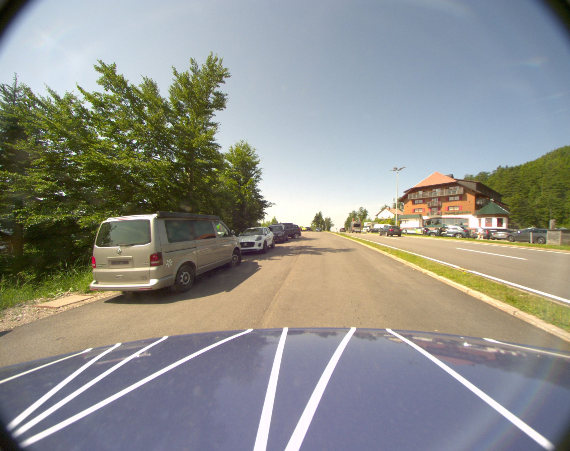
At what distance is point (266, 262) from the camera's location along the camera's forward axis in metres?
9.17

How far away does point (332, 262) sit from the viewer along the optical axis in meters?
8.66

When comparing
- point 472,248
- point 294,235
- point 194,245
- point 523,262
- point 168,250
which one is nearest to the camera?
point 168,250

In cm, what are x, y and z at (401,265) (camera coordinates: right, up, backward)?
(439, -141, -760)

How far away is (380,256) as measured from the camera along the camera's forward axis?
9.79m

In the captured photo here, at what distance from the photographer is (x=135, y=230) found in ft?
13.8

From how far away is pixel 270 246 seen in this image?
1270cm

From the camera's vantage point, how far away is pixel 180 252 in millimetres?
4907

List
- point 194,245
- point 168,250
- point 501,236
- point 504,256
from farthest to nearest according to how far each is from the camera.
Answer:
point 501,236 → point 504,256 → point 194,245 → point 168,250

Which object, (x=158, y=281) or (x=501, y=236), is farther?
(x=501, y=236)

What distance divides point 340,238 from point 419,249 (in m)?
11.3

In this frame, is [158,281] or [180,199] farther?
[180,199]

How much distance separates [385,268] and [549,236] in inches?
456

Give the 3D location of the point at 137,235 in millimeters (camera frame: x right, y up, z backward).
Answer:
(-3123, -172, -4200)

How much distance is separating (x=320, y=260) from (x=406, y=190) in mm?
74140

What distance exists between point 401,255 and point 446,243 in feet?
33.1

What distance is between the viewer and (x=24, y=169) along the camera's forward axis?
8.03 metres

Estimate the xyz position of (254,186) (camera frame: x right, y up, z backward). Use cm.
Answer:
(-304, 393, -1915)

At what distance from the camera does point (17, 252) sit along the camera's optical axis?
852 cm

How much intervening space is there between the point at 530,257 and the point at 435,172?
67.0 meters

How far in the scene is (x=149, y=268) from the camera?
164 inches

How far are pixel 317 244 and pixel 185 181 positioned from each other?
10134 millimetres

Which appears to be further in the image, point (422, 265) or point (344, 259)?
point (344, 259)
